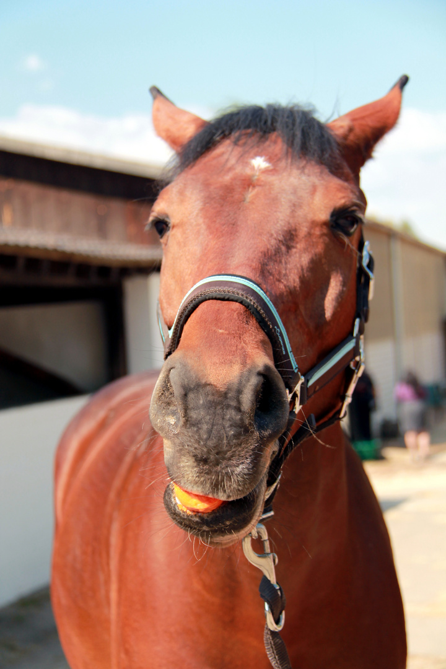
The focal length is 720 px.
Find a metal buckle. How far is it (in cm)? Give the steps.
Location: (263, 567)
Endpoints: (255, 526), (278, 630)
Size in the image = sqrt((278 - 255)^2 + (630 - 526)^2) = 107 px
Actual size ≈ 11.0 cm
Depth = focal length * actual size / size in the image = 720 * 11.0 / 107 = 74.0 cm
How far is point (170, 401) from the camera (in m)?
0.627
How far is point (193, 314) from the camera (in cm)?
66.9
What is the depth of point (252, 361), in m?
0.618
